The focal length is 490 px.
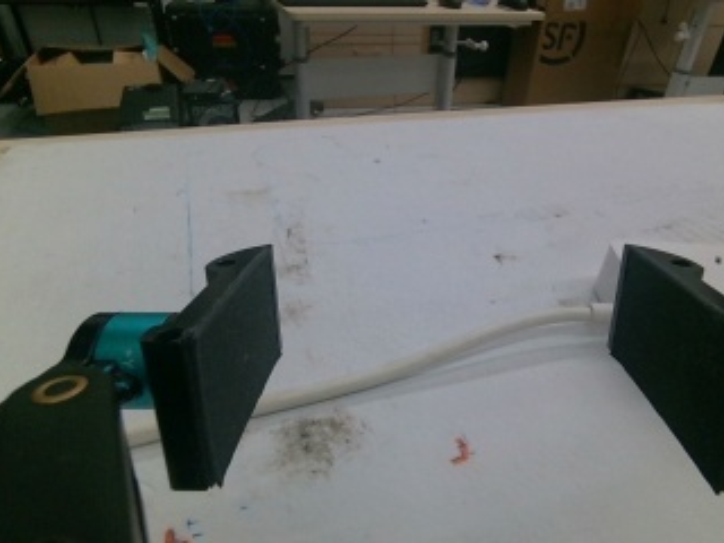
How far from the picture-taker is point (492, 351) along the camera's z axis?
8.78 inches

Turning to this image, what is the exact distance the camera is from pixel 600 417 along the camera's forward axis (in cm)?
19.2

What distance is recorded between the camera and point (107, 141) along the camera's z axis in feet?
1.408

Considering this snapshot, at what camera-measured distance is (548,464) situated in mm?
175

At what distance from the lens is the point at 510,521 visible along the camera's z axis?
0.521 feet

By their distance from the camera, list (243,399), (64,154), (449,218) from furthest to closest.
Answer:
(64,154) > (449,218) > (243,399)

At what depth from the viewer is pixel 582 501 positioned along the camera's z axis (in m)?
0.163

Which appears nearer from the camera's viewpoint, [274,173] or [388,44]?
[274,173]

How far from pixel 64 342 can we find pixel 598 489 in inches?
9.06

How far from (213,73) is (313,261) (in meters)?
2.638

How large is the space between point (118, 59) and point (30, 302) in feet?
7.709

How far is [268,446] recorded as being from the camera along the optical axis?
18.4 centimetres

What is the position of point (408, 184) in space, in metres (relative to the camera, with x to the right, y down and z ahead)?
(0.035, -0.065, 0.367)

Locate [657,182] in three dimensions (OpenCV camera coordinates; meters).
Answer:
(0.240, -0.073, 0.379)

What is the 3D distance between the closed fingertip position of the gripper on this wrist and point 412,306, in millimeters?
138

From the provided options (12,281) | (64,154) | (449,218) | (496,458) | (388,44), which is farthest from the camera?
(388,44)

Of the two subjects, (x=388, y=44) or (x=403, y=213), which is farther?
(x=388, y=44)

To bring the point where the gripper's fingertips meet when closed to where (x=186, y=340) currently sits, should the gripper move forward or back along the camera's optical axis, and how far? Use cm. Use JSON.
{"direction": "back", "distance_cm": 4.2}

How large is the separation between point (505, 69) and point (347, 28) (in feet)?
3.106

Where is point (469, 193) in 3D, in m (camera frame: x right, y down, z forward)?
(0.080, -0.057, 0.357)

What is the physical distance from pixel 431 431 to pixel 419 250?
129 millimetres

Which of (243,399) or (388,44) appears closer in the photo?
(243,399)

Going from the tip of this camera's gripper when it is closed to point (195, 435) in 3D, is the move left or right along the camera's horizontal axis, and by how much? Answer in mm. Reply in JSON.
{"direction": "left", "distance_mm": 43}

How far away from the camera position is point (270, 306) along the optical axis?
0.101m

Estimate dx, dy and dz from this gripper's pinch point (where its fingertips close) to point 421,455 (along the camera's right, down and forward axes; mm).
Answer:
(3, 60, 67)

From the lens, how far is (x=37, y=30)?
8.706 ft

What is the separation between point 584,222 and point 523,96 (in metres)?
2.504
